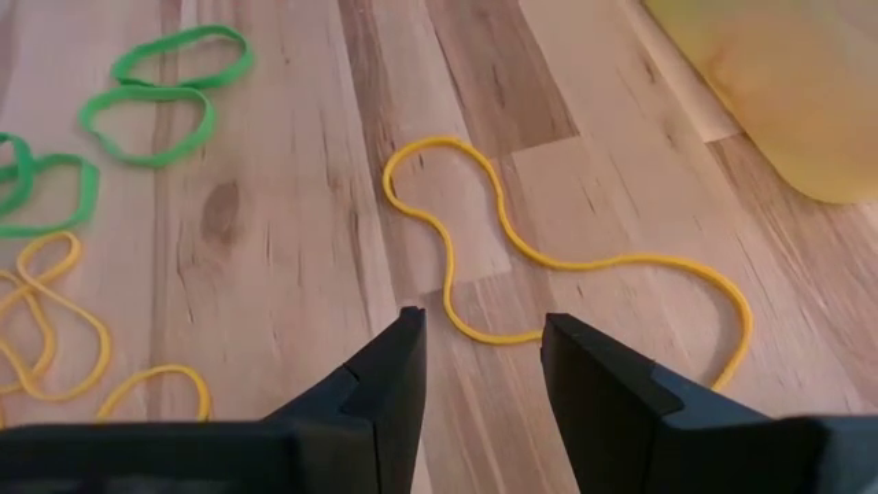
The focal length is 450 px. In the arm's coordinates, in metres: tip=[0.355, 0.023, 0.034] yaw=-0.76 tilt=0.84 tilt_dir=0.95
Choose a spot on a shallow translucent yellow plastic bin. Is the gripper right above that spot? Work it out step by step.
Shallow translucent yellow plastic bin: pixel (782, 54)
Where the gripper would land: (501, 366)
Error right in the picture ≈ 0.125 m
Error up in the picture ≈ 0.126 m
Picture right, in the arm's axes = (cos(yaw), sin(yaw)) = (cos(-0.76), sin(-0.76)) = (0.725, -0.689)
Picture up, in the arm's axes = (-sin(yaw), cos(yaw)) = (0.689, 0.725)
Move = error right × picture right + error up × picture up = 0.125 × (0.725, -0.689) + 0.126 × (0.689, 0.725) = (0.177, 0.005) m
New position = tip + move = (0.355, 0.023) + (0.177, 0.005) = (0.532, 0.028) m
Distance to move = √(0.177² + 0.005²) = 0.177 m
Lined up (within 0.02 m)? 0.177 ≥ 0.02, so no
